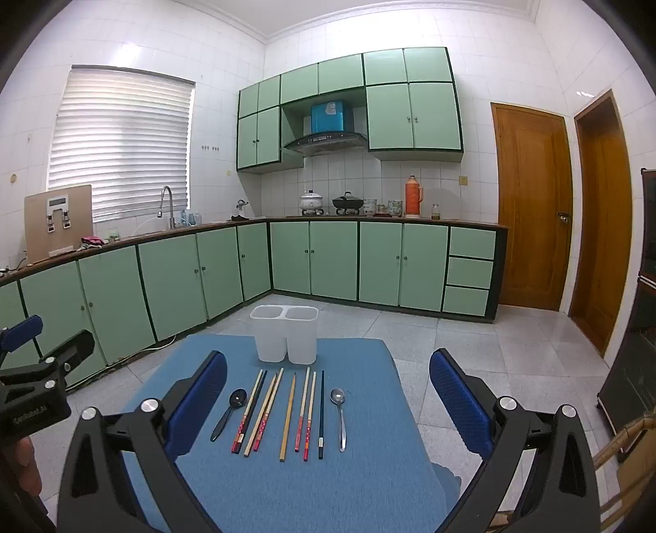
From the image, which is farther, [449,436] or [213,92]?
[213,92]

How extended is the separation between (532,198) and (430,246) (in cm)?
127.5

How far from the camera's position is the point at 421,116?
160.3 centimetres

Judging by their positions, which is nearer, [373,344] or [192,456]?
[192,456]

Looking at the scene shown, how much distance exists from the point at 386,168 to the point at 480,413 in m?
2.544

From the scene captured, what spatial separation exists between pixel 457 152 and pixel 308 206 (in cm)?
144.6

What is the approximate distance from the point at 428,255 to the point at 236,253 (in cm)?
156.1

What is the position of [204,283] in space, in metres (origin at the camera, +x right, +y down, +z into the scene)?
(-0.934, 0.027, 1.749)

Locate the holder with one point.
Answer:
[284, 333]

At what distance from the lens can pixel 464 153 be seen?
74.83 inches

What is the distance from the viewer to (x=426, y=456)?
0.964 ft

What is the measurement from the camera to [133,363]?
1204 millimetres

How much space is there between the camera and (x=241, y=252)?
2.106 m

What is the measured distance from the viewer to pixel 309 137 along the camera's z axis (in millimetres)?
2044

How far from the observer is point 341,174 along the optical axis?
2.487 m

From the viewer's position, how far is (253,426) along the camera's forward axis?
0.369 m

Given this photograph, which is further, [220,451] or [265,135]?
[265,135]

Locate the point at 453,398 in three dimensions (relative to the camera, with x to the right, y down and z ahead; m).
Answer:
(0.052, 0.049, 0.087)
